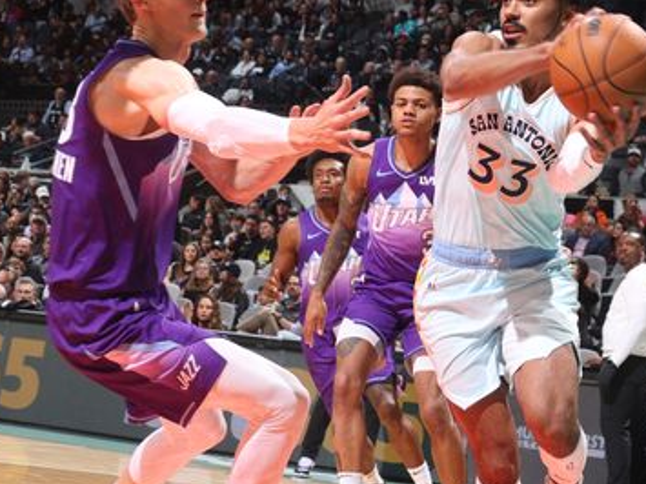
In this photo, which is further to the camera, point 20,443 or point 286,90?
point 286,90

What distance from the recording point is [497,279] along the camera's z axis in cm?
545

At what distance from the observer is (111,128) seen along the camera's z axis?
5038 mm

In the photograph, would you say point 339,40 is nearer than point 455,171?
No

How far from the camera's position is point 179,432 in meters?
5.71

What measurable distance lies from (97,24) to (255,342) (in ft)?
70.5

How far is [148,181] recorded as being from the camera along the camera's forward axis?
17.0 feet

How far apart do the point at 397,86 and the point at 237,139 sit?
3.26 meters

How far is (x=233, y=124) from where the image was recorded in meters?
4.44

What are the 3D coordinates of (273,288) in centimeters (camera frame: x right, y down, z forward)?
(-30, 29, 971)

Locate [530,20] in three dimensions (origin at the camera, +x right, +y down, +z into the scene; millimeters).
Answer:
(721, -769, 5379)

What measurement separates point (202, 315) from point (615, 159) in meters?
6.72

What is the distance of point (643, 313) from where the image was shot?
36.4 ft

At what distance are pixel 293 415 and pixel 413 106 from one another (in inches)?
105

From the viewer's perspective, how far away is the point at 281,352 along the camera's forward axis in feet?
45.6

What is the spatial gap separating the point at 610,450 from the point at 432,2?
19.3m

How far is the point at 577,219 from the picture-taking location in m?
17.1

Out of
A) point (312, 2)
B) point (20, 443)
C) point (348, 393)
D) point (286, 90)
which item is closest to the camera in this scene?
point (348, 393)

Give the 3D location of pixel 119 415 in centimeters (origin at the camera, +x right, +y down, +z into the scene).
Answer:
(-192, 164, 1482)

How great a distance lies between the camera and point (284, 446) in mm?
5381

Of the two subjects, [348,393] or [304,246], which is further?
[304,246]

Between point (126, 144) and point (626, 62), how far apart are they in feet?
5.48

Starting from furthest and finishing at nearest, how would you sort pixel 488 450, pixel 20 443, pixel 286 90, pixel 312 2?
pixel 312 2, pixel 286 90, pixel 20 443, pixel 488 450
